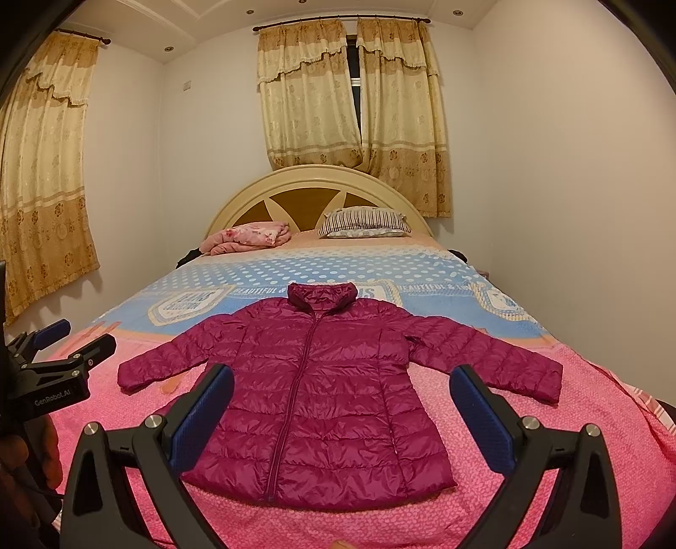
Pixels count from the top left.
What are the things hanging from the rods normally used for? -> They are curtains, used to cover a window and block light or give privacy.
Tell me if the arched cream headboard at column 317, row 186 is beyond 1.1 m from the camera. Write 1 for yes and 0 for no. -> 1
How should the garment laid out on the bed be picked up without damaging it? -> Grip the fabric gently, without pulling hard.
What's the depth of the striped pillow at column 363, row 222 in this frame? Round it. Tell me briefly. -> Depth: 1.7 m.
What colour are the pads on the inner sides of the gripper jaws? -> Dark blue.
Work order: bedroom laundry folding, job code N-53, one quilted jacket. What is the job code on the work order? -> N-53
Check whether the spot at column 533, row 228 lies at a greater depth than the spot at column 288, row 226. Write 1 for yes and 0 for no. -> 0
